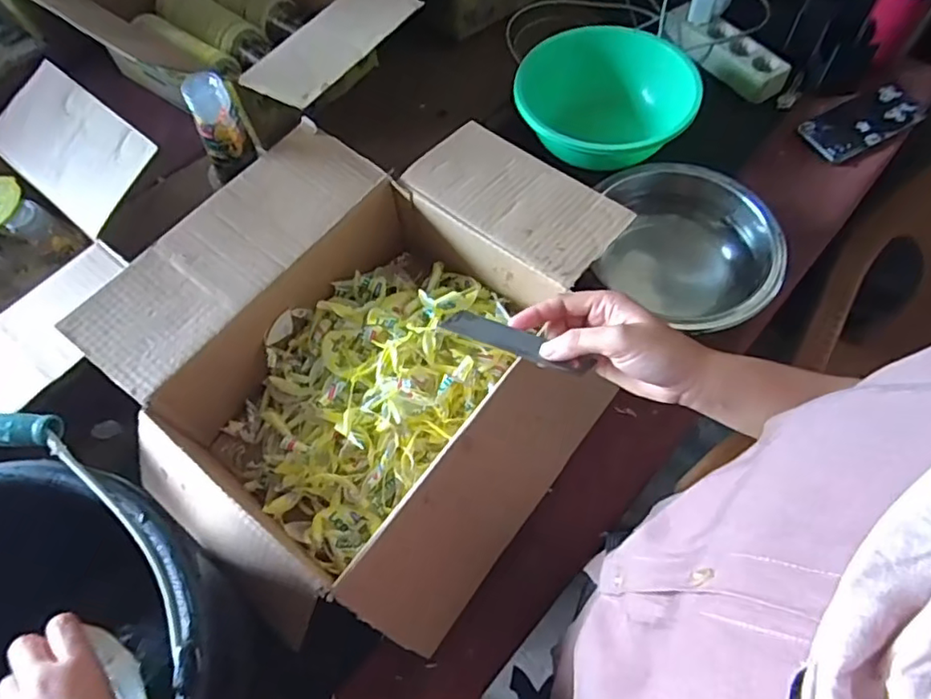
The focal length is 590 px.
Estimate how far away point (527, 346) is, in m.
0.40
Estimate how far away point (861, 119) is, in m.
0.81
